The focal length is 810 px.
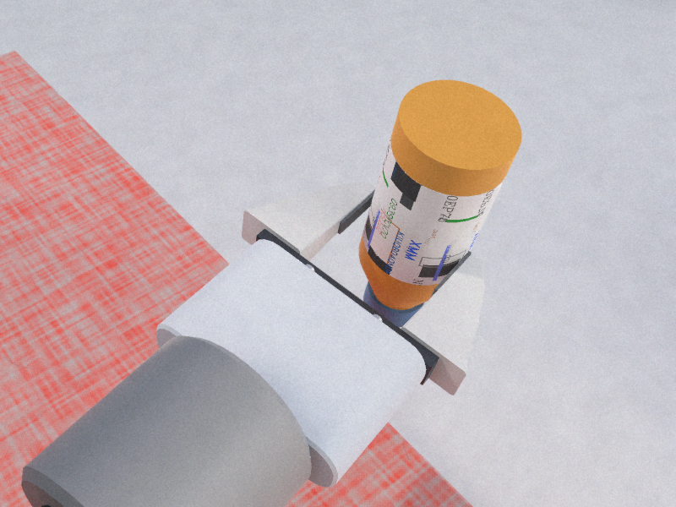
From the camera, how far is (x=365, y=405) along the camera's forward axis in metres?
0.287

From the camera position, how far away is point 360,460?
42.2 cm

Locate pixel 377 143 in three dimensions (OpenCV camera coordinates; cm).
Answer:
(9.1, -25.6, 187.6)

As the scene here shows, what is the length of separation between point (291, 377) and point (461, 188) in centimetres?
9.5

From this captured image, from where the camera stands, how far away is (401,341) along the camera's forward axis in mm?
305

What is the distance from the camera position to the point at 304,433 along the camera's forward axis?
0.277 meters

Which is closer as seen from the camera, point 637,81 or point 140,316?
point 140,316

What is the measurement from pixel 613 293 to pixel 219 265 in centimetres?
120.8

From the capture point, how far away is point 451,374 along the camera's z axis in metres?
0.313

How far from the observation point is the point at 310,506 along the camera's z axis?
40.4 cm

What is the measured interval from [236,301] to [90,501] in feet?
0.315

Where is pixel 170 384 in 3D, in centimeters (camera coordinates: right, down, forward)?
(-5.4, 4.2, 25.9)

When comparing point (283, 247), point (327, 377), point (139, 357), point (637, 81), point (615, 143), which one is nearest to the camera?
point (327, 377)

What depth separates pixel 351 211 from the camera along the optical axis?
0.353 m

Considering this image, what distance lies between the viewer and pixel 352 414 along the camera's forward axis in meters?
0.284

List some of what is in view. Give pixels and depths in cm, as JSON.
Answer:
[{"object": "bottle", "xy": [433, 191], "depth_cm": 30.7}]

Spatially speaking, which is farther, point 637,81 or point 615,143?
point 637,81

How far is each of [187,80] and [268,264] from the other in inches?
71.73
